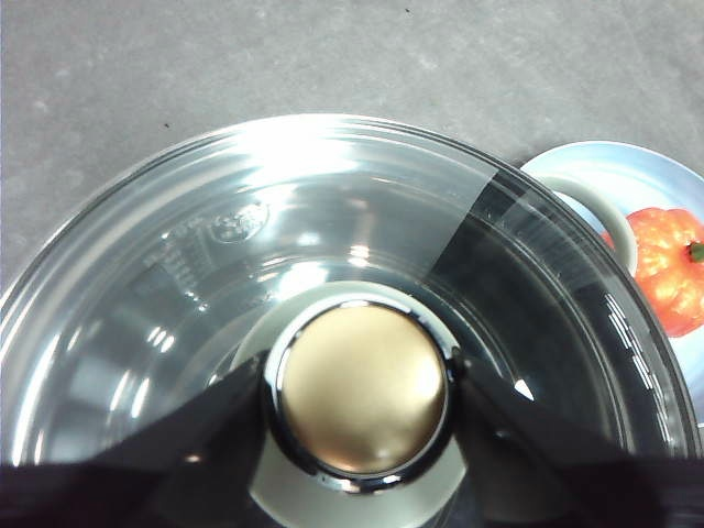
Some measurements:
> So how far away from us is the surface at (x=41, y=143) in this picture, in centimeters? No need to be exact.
35 centimeters.
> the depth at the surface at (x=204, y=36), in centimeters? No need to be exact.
40 centimeters.
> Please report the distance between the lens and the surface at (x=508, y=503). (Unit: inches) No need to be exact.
4 inches.
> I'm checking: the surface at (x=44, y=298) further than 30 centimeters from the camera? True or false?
False.
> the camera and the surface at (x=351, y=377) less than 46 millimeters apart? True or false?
False.
